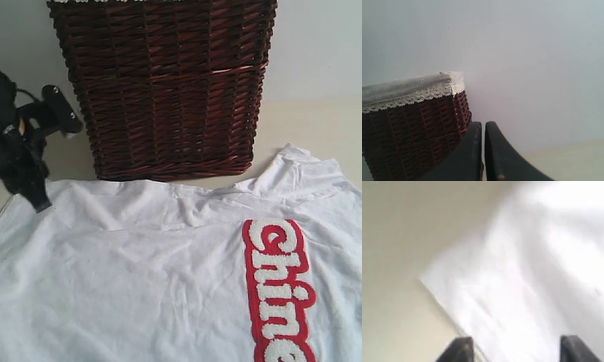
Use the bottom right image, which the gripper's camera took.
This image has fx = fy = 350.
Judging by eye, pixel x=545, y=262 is 0.20 m from the camera.
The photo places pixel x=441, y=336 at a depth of 0.24 m.
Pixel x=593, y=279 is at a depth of 0.18 m.
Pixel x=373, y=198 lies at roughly 0.26 m from the camera.
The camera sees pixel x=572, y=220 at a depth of 0.19 m.
